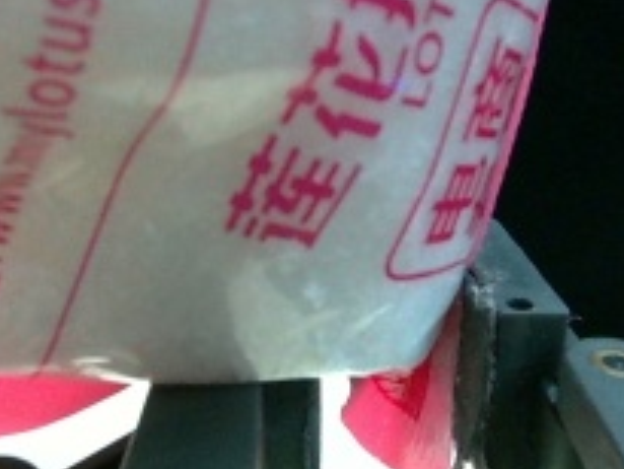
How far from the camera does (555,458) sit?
0.08 metres

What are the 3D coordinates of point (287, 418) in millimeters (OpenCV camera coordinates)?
(-3, 21, 78)

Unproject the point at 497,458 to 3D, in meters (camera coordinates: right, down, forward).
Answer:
(0.023, 0.027, 0.081)

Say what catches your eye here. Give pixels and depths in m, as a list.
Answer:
- bag (132, 108): 0.056 m

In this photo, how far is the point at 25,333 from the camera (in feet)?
0.21

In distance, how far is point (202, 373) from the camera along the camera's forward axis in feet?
0.23

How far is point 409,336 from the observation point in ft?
0.25

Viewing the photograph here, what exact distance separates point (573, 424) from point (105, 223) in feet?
0.17

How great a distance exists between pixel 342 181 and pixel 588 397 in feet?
0.11

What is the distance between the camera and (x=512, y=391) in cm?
7.8

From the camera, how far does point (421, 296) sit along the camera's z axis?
0.07m

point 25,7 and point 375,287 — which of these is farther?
point 375,287

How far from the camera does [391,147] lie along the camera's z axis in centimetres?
6.4

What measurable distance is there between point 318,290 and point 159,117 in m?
0.03

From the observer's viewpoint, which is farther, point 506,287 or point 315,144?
point 506,287

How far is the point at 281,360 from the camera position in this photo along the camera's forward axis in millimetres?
73
